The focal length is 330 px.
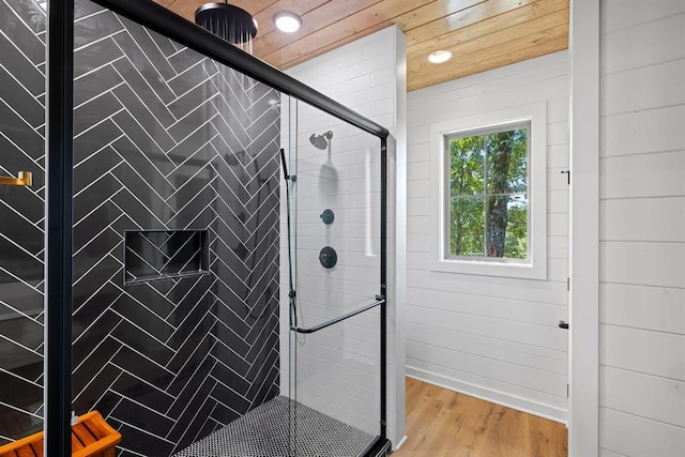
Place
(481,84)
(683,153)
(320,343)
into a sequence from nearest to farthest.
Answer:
(683,153), (320,343), (481,84)

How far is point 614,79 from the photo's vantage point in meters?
1.20

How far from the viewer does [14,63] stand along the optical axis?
131 centimetres

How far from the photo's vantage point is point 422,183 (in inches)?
110

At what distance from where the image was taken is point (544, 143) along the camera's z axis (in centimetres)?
225

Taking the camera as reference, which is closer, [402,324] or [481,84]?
[402,324]

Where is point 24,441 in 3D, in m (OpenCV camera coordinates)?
(-1.28, 0.86, 1.33)

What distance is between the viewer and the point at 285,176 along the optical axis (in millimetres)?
1828

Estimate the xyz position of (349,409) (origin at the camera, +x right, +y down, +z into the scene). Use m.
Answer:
(0.04, 1.06, 1.93)

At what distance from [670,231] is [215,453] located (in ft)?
7.74

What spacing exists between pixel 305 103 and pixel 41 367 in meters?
1.60

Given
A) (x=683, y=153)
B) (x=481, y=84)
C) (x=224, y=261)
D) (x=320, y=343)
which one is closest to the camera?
(x=683, y=153)

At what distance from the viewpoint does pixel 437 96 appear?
272cm

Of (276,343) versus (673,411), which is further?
(276,343)

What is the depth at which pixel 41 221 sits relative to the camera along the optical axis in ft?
4.50

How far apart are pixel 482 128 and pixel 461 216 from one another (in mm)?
696

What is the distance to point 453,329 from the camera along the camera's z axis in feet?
8.72

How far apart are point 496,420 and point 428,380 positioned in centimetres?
61

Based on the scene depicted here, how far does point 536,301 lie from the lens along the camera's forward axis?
2.31 metres

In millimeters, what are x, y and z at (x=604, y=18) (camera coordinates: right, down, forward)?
(961, -771, 1215)

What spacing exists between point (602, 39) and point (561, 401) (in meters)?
2.17

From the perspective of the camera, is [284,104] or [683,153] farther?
[284,104]

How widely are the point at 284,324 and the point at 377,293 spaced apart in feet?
1.89
